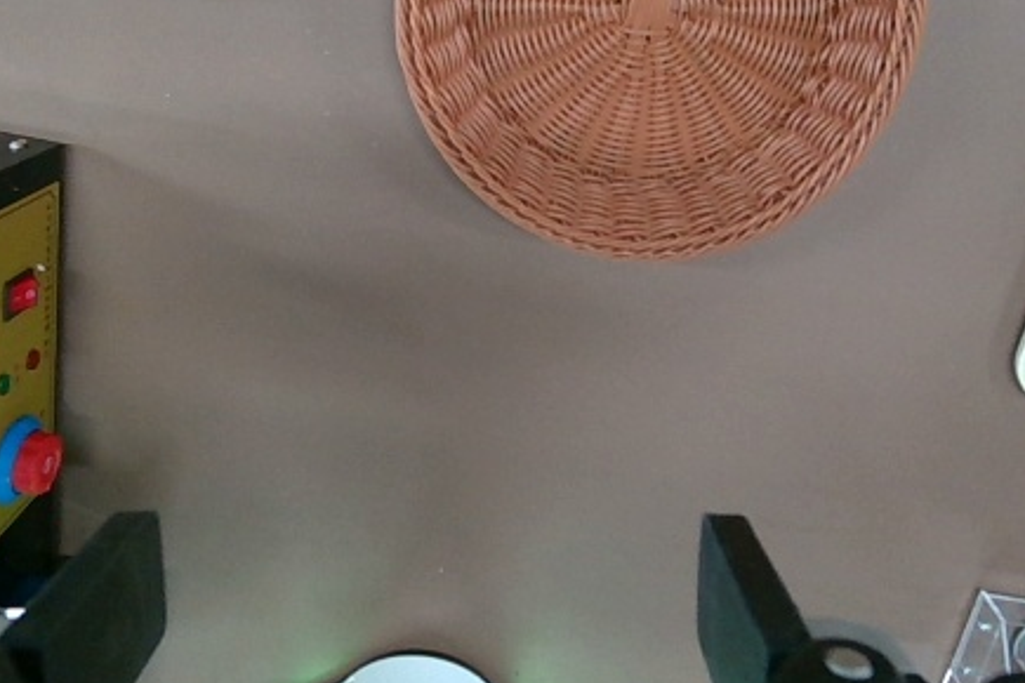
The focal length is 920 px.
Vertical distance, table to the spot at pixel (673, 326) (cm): 0.0
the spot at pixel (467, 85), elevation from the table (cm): 2.5
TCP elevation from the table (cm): 43.9
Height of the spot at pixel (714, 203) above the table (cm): 3.2
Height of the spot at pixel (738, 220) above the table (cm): 4.8
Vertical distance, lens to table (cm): 57.8
